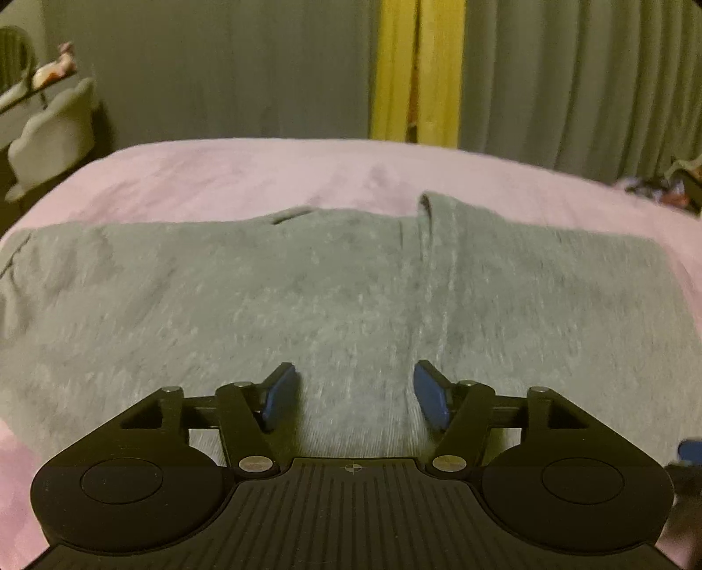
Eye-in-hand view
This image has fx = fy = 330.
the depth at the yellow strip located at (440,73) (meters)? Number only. 0.77
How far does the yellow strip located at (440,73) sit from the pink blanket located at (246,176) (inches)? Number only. 31
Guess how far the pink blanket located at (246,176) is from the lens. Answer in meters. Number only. 0.34
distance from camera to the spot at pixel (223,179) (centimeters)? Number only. 33
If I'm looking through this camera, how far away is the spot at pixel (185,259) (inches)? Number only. 8
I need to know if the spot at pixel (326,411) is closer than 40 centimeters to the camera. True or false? true
